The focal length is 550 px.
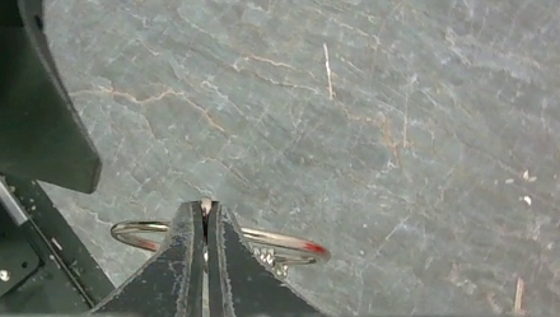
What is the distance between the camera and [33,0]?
0.219m

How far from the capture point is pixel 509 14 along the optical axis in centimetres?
63.1

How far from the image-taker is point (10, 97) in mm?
203

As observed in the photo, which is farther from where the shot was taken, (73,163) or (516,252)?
(516,252)

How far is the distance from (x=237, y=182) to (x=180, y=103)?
11.0cm

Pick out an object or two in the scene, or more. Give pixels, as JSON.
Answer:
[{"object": "ring", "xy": [275, 242]}]

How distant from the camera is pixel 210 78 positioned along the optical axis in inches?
23.42

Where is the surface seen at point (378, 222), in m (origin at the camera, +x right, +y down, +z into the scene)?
(0.092, 0.061, 0.539)

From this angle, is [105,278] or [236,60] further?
[236,60]

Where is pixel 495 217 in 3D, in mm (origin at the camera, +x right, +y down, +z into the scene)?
(201, 55, 544)

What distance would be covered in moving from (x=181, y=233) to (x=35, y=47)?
0.426ft

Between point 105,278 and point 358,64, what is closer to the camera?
point 105,278

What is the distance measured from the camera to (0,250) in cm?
50.7

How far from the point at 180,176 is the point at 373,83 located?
8.91 inches

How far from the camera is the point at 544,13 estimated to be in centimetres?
63.3

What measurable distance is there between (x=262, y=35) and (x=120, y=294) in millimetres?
554

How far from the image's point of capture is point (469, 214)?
54.5cm

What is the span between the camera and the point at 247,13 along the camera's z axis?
62.7cm
